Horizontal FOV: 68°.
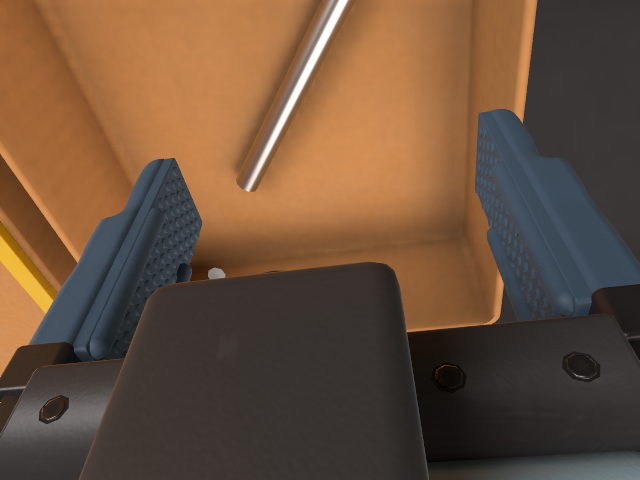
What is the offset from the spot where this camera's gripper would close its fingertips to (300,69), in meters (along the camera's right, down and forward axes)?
(-0.013, -0.073, 0.108)

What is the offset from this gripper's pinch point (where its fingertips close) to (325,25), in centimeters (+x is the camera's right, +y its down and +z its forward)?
(0.0, -9.0, 9.2)

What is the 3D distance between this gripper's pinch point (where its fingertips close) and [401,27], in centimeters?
14.9

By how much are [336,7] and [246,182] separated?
122 millimetres

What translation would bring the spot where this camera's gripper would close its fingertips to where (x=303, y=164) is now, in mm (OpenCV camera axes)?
(-14, -29, 167)

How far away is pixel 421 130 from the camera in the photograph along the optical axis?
1.001 ft

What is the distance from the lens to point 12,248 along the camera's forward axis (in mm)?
309

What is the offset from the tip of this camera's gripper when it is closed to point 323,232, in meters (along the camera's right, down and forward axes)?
(0.000, 0.017, 0.207)

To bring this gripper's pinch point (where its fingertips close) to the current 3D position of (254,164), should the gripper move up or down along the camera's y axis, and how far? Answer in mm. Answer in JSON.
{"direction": "up", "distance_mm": 26}

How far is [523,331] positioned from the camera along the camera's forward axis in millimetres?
71

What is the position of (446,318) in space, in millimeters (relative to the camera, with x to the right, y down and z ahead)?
(82, 51, 306)

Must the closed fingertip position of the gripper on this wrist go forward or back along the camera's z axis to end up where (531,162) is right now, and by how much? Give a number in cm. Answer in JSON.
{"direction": "back", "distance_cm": 4.0}

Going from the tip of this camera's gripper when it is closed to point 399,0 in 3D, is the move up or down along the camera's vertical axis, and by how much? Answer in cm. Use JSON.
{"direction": "up", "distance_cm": 10.6}

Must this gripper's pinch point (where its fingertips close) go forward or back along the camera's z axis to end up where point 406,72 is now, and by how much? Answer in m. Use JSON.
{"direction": "forward", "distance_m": 0.123}

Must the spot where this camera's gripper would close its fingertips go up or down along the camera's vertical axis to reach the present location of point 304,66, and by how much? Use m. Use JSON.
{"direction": "up", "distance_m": 0.074}

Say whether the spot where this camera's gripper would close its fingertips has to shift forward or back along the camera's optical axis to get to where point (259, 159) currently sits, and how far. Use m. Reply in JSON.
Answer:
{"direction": "forward", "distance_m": 0.146}

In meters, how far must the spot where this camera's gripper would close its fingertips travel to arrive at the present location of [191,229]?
0.050

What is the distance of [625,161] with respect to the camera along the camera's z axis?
32.3 centimetres
